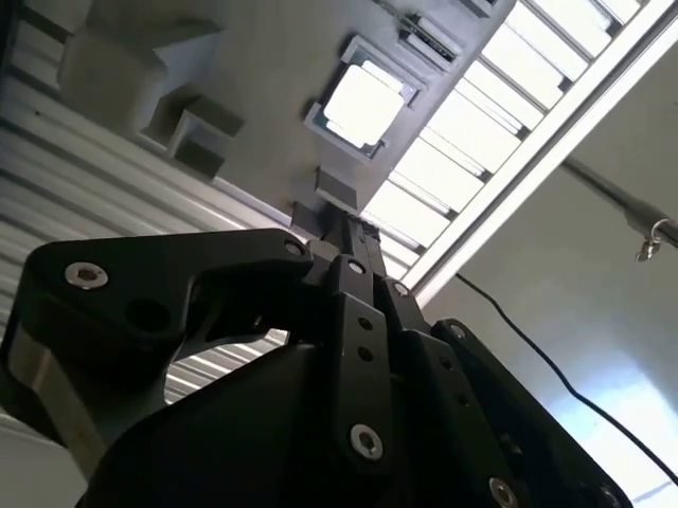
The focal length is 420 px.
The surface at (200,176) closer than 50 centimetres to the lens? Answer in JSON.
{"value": true}
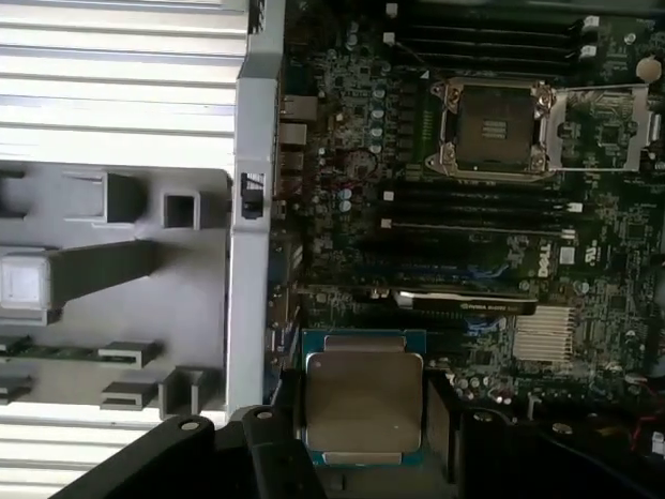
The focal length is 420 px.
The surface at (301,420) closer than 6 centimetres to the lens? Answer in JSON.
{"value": false}
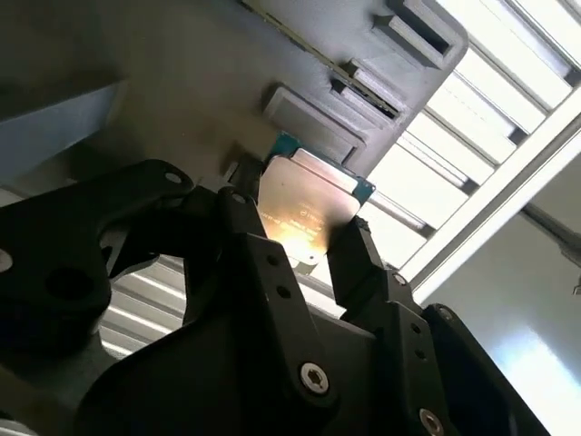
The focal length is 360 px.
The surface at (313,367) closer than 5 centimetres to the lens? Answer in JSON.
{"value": false}
